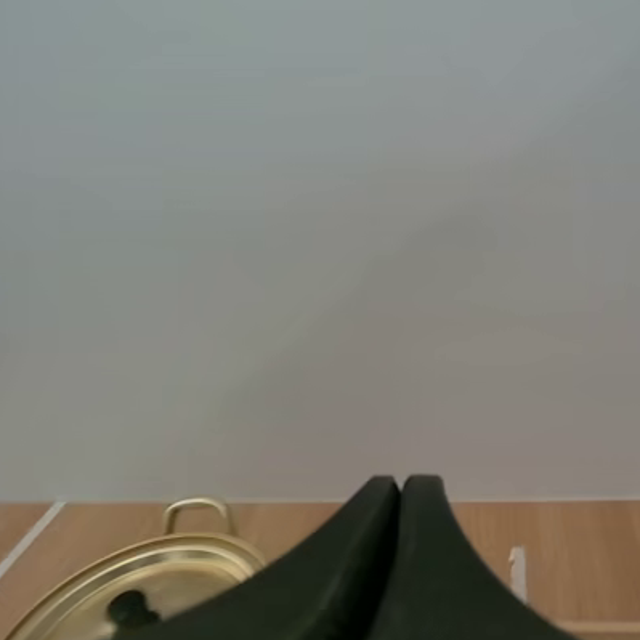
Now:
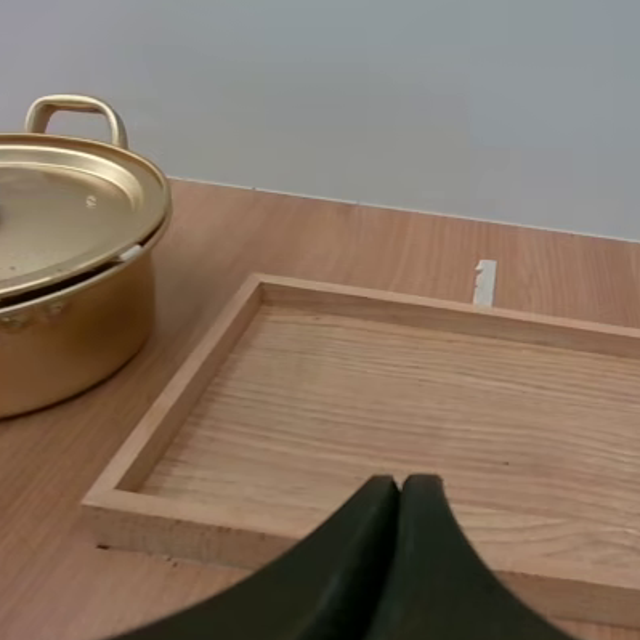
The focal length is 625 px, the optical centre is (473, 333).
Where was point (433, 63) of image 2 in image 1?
[451, 403]
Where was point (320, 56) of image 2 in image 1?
[363, 410]
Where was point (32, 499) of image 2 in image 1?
out of view
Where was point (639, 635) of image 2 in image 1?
out of view
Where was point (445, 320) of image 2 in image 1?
hidden
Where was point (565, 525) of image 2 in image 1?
out of view
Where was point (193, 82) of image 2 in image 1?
[268, 437]
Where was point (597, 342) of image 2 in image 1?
[613, 639]
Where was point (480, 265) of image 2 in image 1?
[512, 555]
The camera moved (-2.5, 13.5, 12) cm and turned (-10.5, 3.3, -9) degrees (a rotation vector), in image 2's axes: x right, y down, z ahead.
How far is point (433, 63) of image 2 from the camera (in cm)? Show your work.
In image 1: (451, 403)
Lens distortion: small
Without the rotation = (451, 403) rotated by (10.5, -3.3, 9) degrees = (413, 281)
Parallax in y = 281 - 63 = 218 px
Pixels from centre = 281 - 333 = -52 px
Depth = (focal length * move down - pixels from centre * move ahead) / parallax = (625 * 13.5 - (-52) * 12) / 218 = (8437.5 - (-624)) / 218 = 9061.5 / 218 = 41.6 cm
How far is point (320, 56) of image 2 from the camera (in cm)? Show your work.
In image 1: (363, 410)
Lens distortion: small
Without the rotation = (363, 410) rotated by (10.5, -3.3, 9) degrees = (324, 275)
Parallax in y = 275 - 56 = 219 px
Pixels from centre = 275 - 333 = -58 px
Depth = (focal length * move down - pixels from centre * move ahead) / parallax = (625 * 13.5 - (-58) * 12) / 219 = (8437.5 - (-696)) / 219 = 9133.5 / 219 = 41.7 cm
